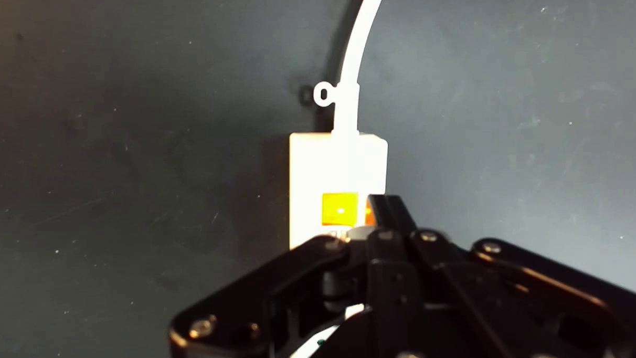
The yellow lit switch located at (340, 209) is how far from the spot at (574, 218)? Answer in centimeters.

Straight line: 20.3 centimeters.

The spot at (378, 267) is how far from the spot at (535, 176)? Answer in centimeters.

Straight line: 22.8 centimeters.

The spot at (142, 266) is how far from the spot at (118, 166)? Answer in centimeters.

Straight line: 6.5 centimeters.

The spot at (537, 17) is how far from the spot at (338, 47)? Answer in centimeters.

Straight line: 13.4 centimeters.

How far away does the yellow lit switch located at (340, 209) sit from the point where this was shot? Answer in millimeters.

The camera is 210 millimeters from the yellow lit switch located at (340, 209).

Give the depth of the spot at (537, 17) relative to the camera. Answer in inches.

Maybe 9.8 inches.

